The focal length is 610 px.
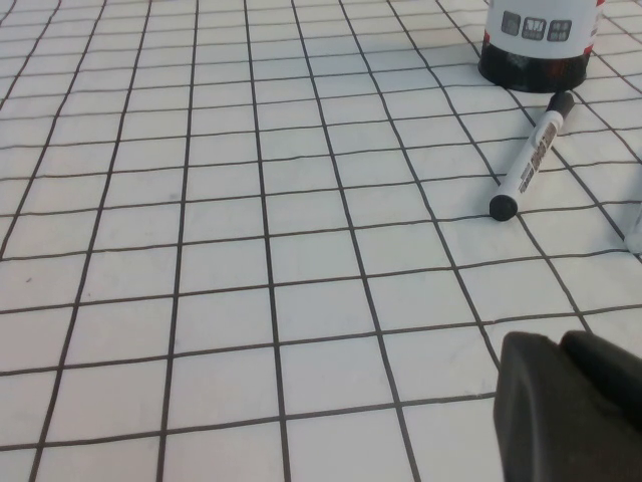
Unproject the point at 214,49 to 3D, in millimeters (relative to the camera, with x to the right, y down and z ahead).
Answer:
(-90, -179, 545)

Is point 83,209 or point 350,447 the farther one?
point 83,209

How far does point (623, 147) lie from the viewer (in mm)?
402

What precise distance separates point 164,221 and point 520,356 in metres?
0.285

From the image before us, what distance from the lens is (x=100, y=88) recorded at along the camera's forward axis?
49.1cm

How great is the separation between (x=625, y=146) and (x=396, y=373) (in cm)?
24.7

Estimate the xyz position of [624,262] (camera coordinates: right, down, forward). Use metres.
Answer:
(0.160, 0.007, 0.318)

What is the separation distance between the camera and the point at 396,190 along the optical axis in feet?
1.226

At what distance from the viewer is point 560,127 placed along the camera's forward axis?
41.0cm

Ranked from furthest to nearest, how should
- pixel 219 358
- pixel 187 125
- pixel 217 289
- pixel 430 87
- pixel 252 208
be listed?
pixel 430 87
pixel 187 125
pixel 252 208
pixel 217 289
pixel 219 358

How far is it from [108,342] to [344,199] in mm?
159

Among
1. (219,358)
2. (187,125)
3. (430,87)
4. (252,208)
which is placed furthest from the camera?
(430,87)

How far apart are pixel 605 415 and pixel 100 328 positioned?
0.855ft

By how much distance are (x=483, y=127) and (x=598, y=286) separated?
16.2cm

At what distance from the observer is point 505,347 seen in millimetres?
114

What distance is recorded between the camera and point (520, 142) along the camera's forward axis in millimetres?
411

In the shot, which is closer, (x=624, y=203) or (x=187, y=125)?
(x=624, y=203)

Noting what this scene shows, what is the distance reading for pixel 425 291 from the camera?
1.005 feet

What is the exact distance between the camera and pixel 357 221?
1.153 ft

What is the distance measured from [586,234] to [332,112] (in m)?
0.200

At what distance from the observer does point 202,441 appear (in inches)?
9.72

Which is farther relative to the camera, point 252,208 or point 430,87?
point 430,87

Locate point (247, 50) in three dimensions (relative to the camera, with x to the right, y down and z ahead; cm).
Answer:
(-6.0, -17.6, 54.1)
